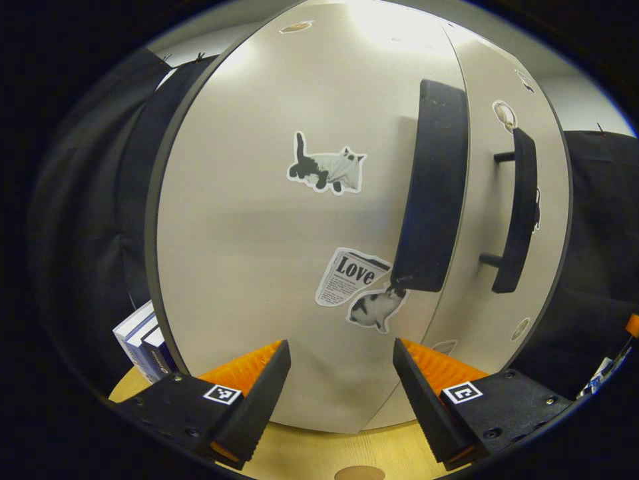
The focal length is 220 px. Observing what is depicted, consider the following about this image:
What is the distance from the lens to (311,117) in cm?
13.0

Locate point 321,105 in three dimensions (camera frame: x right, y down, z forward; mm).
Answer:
(-2, -112, 127)

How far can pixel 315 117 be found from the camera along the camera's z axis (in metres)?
0.130

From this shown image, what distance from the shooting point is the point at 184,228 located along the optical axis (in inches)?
5.46

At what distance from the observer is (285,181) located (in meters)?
0.140

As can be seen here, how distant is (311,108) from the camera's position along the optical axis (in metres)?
0.128

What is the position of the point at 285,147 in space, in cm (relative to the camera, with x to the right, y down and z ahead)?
(-2.5, -7.3, 13.4)

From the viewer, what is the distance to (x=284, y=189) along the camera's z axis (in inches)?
5.55

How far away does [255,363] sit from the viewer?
0.356ft

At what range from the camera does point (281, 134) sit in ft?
0.430

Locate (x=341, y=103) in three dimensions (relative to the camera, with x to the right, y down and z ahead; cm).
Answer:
(1.3, -11.6, 12.8)

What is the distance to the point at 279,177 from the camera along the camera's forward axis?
5.46 inches
